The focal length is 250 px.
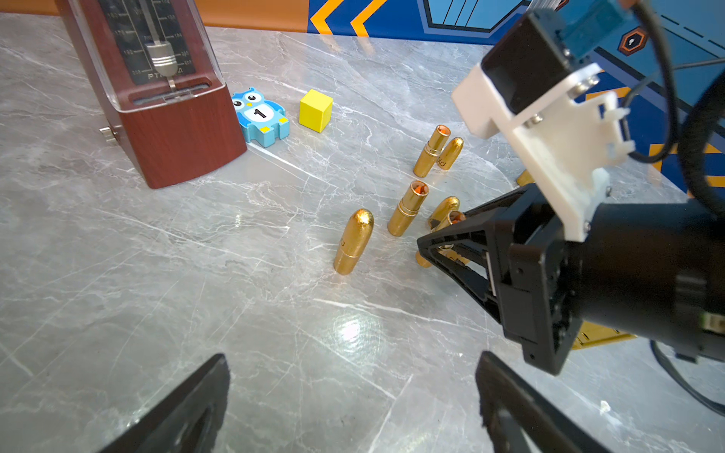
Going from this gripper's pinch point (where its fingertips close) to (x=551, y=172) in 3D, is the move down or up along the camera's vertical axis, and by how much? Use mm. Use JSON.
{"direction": "up", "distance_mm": 71}

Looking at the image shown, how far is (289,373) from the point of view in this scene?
0.17 m

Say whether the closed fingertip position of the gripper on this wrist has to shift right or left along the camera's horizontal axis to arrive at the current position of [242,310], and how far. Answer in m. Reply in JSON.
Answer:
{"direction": "left", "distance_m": 0.083}

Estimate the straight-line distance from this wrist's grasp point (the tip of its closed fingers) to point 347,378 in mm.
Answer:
99

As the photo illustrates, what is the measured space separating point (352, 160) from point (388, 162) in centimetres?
4.7

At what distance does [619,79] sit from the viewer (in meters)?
0.55

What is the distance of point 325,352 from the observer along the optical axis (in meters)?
0.18

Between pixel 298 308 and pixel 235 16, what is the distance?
0.47m

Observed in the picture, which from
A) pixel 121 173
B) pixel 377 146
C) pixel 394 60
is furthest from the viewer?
pixel 394 60

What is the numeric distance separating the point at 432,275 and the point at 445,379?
8.1 centimetres

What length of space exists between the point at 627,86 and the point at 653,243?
690 millimetres

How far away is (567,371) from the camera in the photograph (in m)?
0.22

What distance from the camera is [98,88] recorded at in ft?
0.61

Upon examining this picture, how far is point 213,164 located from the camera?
0.787 feet

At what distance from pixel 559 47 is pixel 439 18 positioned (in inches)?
23.86

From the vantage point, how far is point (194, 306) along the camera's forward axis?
0.18 m

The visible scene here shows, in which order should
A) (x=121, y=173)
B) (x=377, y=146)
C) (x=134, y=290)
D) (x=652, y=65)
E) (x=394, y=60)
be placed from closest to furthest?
(x=134, y=290) → (x=121, y=173) → (x=377, y=146) → (x=394, y=60) → (x=652, y=65)

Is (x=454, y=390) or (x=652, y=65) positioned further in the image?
(x=652, y=65)

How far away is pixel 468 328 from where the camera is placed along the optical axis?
0.22 metres

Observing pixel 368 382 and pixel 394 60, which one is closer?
pixel 368 382

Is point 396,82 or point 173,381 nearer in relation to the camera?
point 173,381

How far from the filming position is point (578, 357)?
229 mm

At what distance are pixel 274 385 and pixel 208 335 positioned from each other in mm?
55

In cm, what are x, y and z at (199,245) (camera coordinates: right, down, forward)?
(-12.5, 1.8, 20.5)

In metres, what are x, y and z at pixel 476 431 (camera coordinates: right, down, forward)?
(0.086, 0.139, 0.179)

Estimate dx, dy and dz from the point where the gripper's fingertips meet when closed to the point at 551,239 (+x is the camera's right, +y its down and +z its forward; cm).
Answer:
(8.5, -4.3, 1.5)

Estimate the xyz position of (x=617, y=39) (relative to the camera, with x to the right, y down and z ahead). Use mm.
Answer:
(553, -359, 534)
